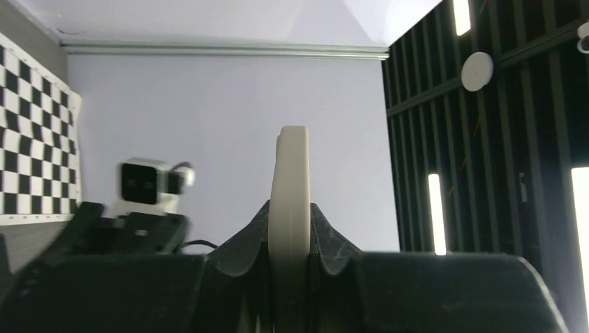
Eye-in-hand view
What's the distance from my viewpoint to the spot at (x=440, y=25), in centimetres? 230.0 cm
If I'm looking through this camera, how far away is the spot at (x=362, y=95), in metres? 1.002 m
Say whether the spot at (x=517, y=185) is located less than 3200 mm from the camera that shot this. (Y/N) Y
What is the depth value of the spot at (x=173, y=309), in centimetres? 3.1 cm
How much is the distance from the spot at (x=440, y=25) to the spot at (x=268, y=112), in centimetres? 205.4 cm
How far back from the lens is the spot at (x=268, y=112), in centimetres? 92.2 cm
